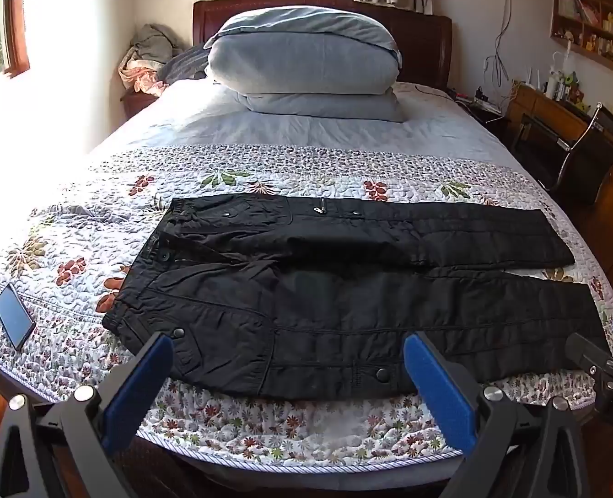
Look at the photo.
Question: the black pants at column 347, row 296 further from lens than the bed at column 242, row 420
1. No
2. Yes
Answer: 2

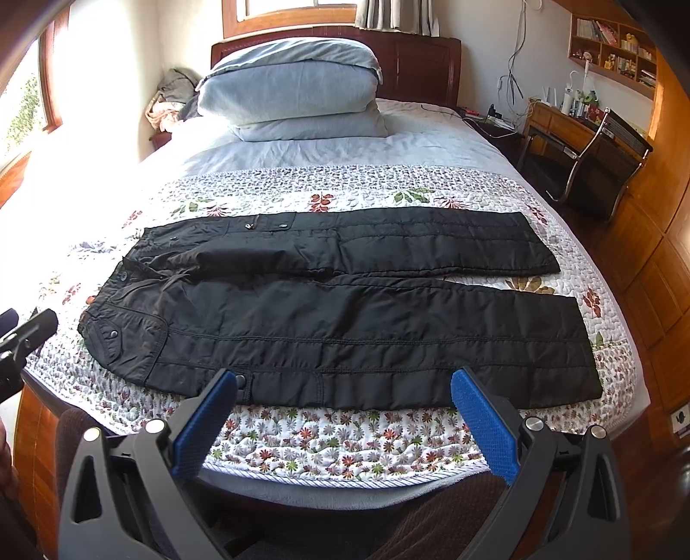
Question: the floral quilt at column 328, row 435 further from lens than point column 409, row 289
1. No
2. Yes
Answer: 1

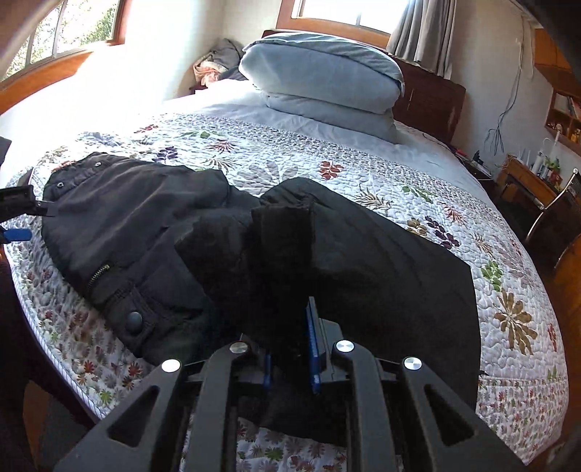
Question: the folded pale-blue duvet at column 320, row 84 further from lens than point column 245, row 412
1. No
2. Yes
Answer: 2

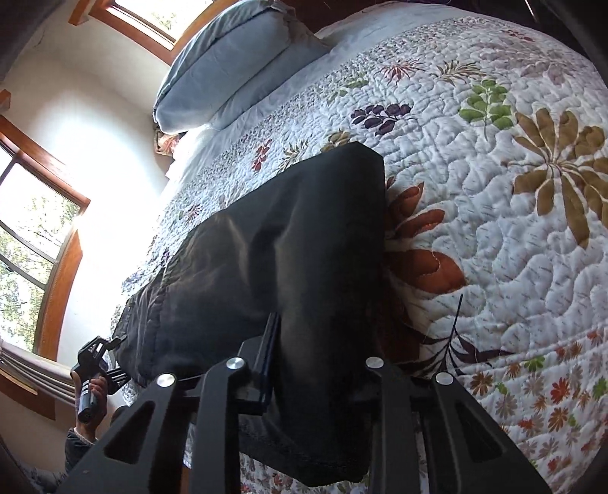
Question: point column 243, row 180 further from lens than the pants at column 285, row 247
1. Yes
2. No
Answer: 1

